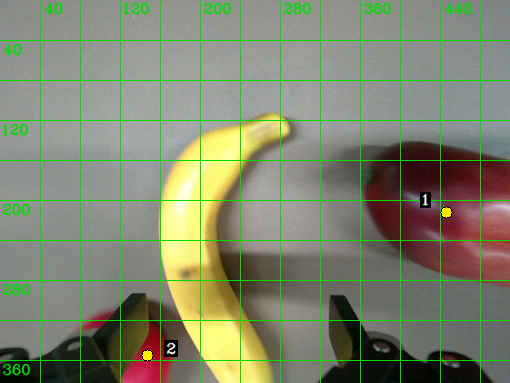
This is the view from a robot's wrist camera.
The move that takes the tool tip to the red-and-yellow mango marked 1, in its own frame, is 10 cm to the right, 6 cm up and 2 cm back.
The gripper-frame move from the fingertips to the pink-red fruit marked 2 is 6 cm to the left, 5 cm down and 3 cm forward.
